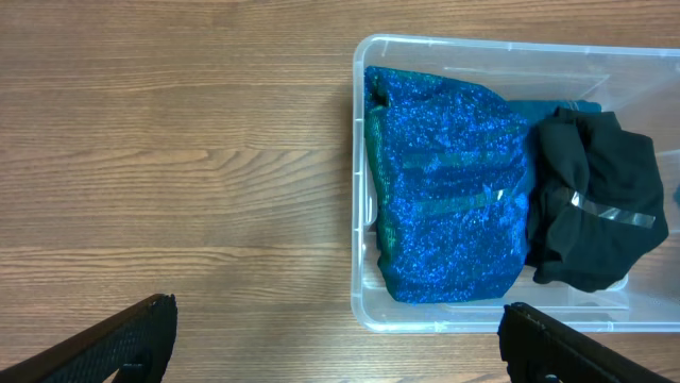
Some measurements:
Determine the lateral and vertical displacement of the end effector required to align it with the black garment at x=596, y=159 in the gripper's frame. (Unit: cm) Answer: You'd move 25.9 cm right and 4.9 cm down.
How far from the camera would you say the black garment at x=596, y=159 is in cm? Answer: Estimated at 34.6 cm.
